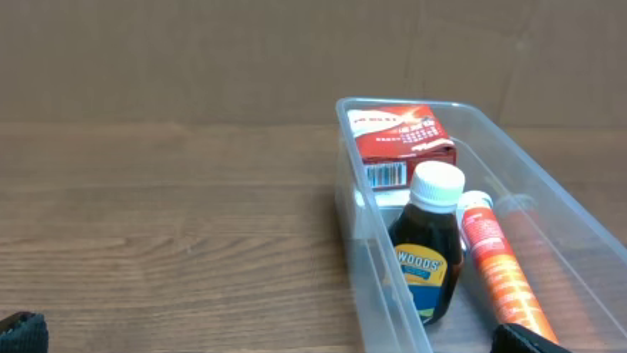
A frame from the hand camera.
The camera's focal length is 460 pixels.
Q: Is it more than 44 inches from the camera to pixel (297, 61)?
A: No
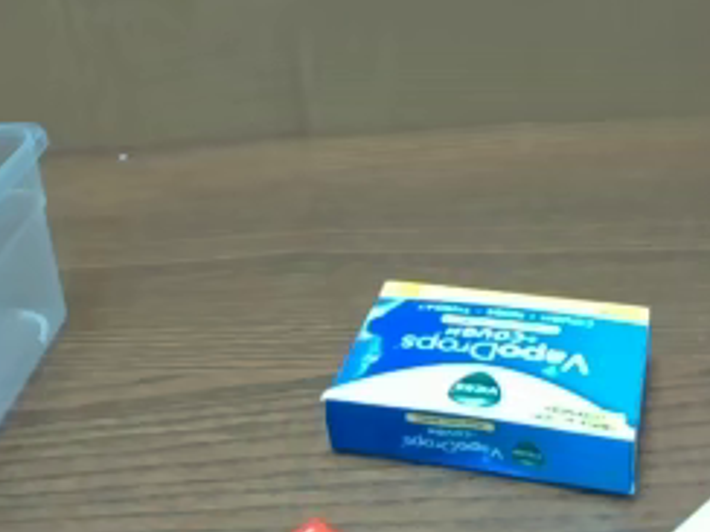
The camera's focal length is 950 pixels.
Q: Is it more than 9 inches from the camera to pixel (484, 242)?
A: Yes
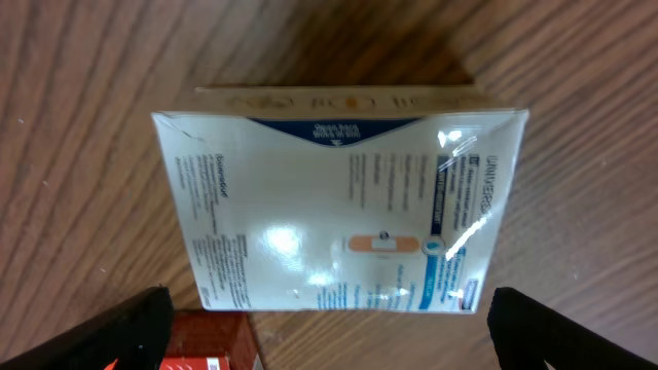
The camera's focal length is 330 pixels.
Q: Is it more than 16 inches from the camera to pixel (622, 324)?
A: No
